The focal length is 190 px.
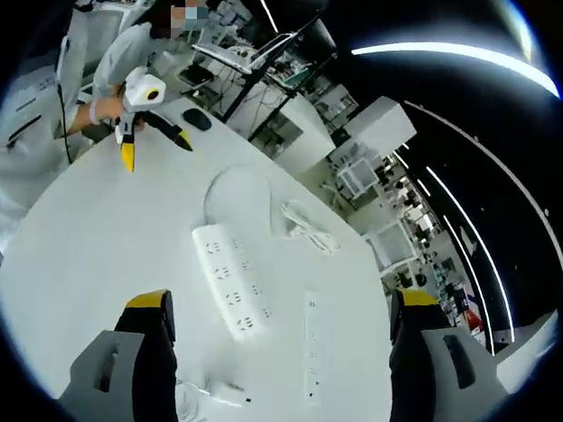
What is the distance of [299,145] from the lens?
83.78 inches

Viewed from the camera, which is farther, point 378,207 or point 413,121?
point 413,121

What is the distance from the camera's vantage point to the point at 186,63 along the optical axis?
140.0 centimetres

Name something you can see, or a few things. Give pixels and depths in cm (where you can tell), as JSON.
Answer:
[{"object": "power strip", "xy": [234, 282], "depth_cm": 29.1}, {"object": "looped cable", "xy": [237, 189]}]

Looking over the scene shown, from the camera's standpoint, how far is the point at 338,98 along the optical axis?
4.481 m

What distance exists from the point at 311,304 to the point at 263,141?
2312 mm

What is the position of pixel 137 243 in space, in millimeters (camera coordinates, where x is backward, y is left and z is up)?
(-232, 222, -50)

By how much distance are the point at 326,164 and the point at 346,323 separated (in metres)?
3.932

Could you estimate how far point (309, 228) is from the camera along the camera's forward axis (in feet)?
1.725

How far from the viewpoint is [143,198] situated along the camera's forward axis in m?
0.277

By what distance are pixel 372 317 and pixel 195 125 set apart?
0.902 m

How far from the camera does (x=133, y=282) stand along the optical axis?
196mm

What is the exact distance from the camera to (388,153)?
4.143 m

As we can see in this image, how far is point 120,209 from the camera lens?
0.233 m

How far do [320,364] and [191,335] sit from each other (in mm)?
294

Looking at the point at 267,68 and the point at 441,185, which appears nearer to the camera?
the point at 267,68

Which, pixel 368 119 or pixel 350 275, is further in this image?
pixel 368 119

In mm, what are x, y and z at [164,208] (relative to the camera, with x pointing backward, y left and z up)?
(-301, 212, 5)
